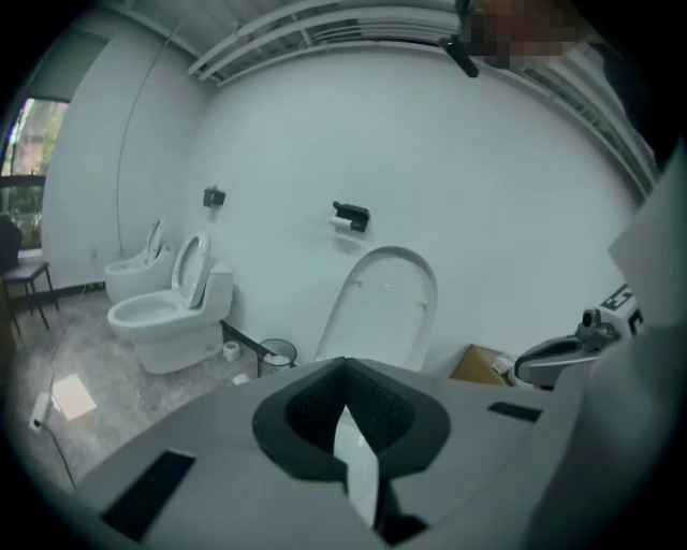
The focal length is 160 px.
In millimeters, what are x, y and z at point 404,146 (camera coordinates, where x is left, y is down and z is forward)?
(-318, -709, 706)

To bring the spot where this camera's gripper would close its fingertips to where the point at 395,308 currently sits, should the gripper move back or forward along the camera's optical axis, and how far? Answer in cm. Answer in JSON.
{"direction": "forward", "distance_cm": 49.0}

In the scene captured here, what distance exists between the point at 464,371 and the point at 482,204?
87.0 cm

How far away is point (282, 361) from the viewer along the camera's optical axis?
903mm

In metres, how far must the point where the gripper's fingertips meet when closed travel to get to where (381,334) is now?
0.538

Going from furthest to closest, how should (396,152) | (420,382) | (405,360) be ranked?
(396,152), (405,360), (420,382)

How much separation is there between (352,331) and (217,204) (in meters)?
1.412

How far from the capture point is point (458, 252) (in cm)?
70.5

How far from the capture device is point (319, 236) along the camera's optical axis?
34.70 inches

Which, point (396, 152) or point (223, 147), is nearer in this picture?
point (396, 152)

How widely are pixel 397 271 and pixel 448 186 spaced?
1.796ft

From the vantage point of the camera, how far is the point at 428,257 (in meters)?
0.746

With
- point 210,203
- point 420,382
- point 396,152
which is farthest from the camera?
point 210,203

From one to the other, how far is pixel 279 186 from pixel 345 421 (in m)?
1.281

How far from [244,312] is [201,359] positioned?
45.6 cm

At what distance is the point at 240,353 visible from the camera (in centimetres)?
103.1

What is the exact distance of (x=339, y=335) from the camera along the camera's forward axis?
0.630 metres

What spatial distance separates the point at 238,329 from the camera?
1.134 metres

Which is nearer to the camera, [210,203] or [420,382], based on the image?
[420,382]

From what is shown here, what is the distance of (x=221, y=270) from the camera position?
32.75 inches

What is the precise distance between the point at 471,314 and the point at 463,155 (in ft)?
2.785

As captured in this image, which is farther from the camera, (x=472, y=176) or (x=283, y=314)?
(x=283, y=314)

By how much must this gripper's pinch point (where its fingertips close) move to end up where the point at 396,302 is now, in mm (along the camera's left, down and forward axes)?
(-189, 39, 491)

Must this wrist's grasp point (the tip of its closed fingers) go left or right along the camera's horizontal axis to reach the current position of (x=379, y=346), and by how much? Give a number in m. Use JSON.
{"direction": "right", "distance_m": 0.127}

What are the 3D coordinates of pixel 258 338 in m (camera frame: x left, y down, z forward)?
(0.645, 0.451, 1.085)

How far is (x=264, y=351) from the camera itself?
1.065 m

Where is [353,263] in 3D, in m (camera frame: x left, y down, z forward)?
(-0.046, -0.076, 0.847)
